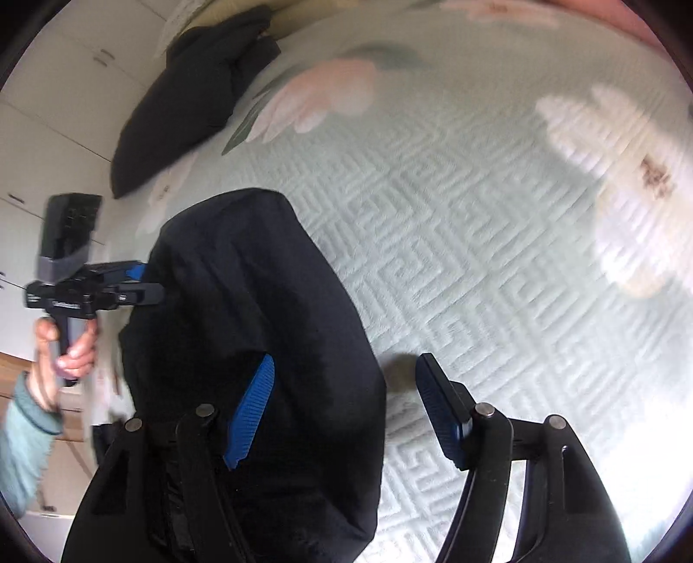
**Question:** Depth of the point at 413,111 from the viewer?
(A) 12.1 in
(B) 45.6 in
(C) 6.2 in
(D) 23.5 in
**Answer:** (C)

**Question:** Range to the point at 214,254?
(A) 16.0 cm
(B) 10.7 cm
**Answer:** (A)

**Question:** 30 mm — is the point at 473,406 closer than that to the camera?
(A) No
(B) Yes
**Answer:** (A)

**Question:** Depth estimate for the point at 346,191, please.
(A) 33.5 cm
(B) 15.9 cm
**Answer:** (B)

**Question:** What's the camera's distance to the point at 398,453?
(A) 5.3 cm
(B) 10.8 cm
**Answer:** (B)

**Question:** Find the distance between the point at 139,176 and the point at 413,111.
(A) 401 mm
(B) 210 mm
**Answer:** (A)

